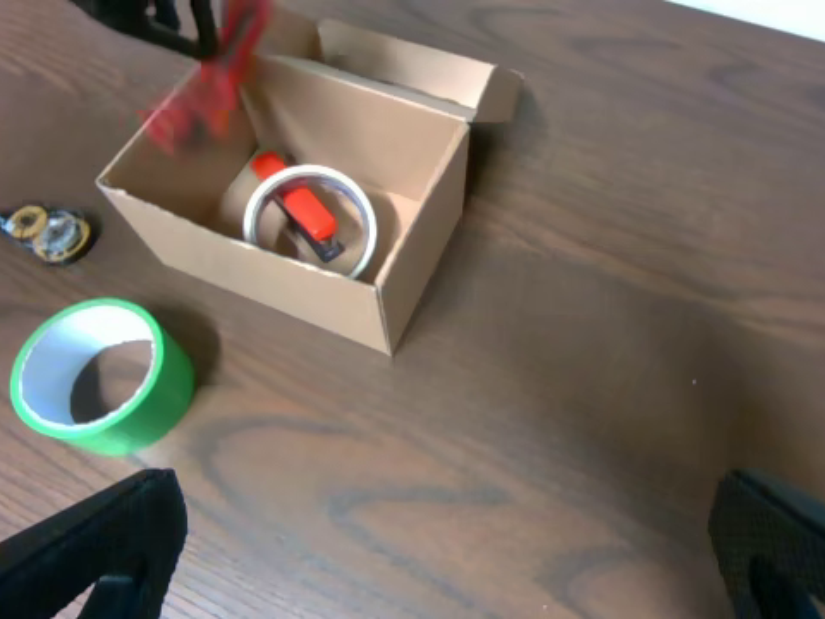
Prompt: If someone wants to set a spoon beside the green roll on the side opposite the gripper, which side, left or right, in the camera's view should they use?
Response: left

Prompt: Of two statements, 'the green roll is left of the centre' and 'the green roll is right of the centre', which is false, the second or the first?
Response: the second

